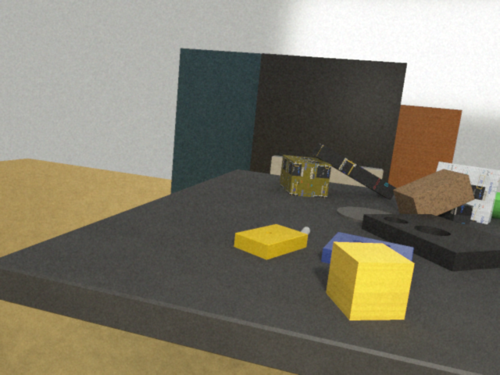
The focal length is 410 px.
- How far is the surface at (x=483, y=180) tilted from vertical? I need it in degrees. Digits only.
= 21
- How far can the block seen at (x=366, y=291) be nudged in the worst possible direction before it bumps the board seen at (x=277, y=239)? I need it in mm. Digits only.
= 80
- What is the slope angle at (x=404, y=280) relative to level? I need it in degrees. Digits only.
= 90
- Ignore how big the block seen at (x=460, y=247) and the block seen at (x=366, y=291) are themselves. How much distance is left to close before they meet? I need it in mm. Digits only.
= 127
